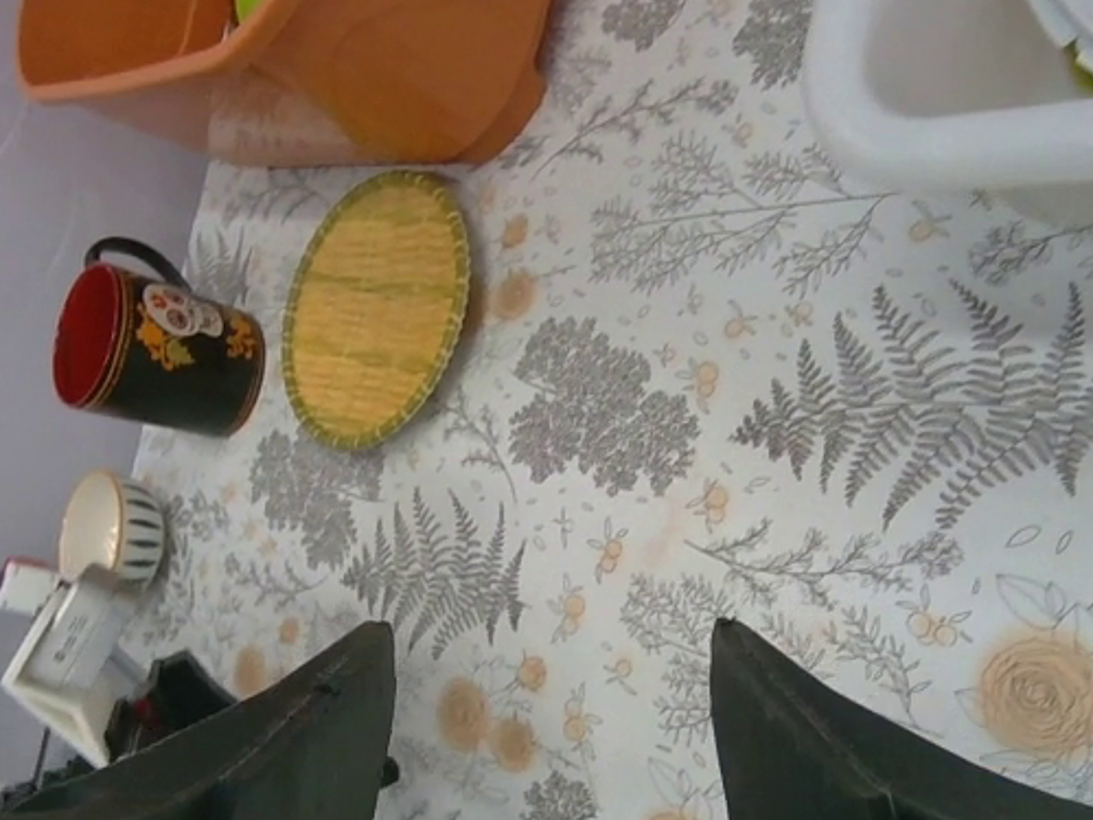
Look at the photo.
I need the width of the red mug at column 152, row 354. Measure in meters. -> It's about 0.143 m across.
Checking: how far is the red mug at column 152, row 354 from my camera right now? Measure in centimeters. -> 58.4 cm or so.
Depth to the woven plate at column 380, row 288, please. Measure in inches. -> I'd say 21.9 in.
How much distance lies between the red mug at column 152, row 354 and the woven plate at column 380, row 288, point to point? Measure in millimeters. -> The distance is about 168 mm.
